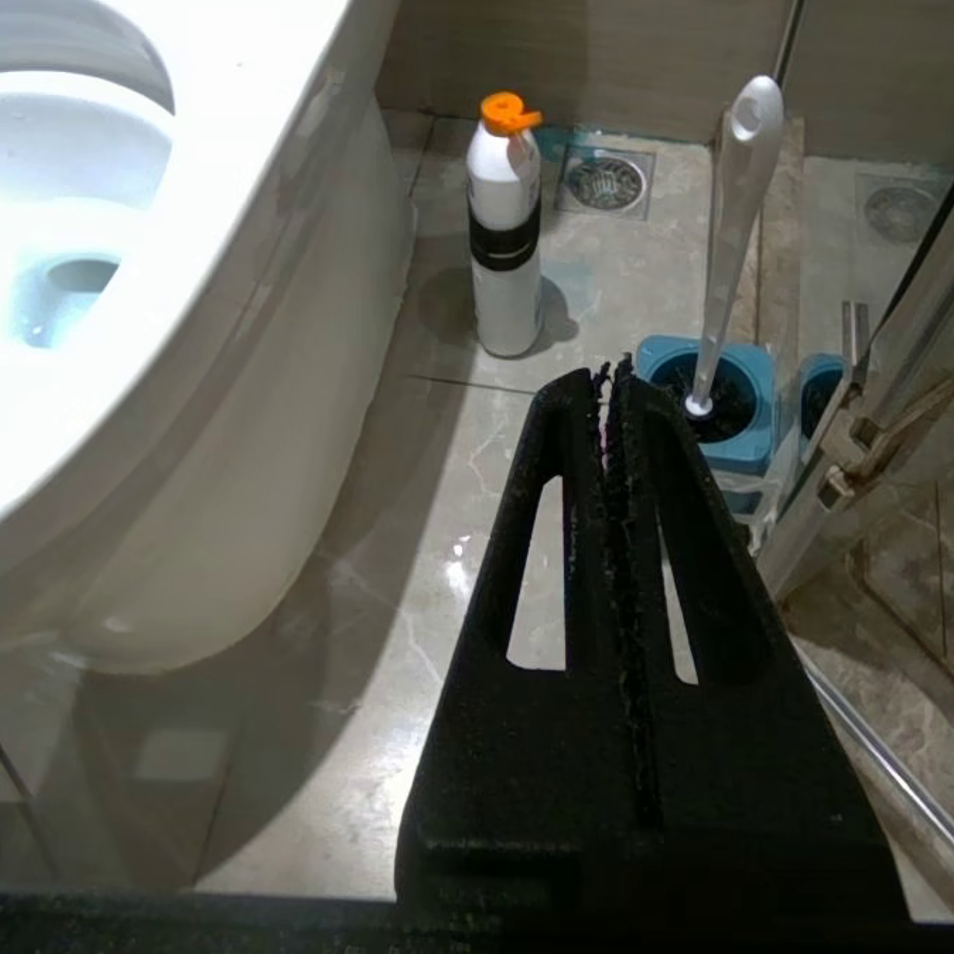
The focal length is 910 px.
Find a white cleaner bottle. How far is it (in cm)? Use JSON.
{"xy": [502, 150], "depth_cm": 68.0}
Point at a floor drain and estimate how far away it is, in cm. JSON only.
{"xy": [602, 178], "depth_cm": 100.5}
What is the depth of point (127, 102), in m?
0.566
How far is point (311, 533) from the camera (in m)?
0.772
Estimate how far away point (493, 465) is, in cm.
82.7
